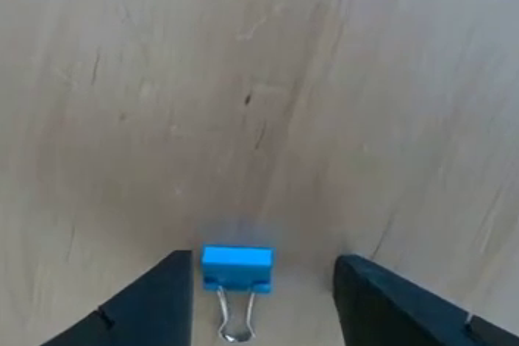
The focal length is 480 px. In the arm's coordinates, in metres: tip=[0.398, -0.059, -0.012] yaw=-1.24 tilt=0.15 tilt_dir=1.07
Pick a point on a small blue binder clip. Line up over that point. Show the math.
Small blue binder clip: at (238, 271)
Spot straight below the gripper: (254, 273)
Gap right in the image ≈ -0.003 m
Gap up in the image ≈ 0.004 m
Image right, in the arm's axes = (cos(yaw), sin(yaw)) = (cos(-1.24), sin(-1.24)) = (0.325, -0.946)
Image up, in the arm's axes = (-sin(yaw), cos(yaw)) = (0.946, 0.325)
Move = gap right · image right + gap up · image up = -0.003 · (0.325, -0.946) + 0.004 · (0.946, 0.325) = (0.003, 0.004) m
Goal = tip + move = (0.398, -0.059) + (0.003, 0.004) = (0.401, -0.055) m
Length of the move = √(0.003² + 0.004²) = 0.005 m
Lined up before moving (within 0.02 m)? 0.005 < 0.02, so yes
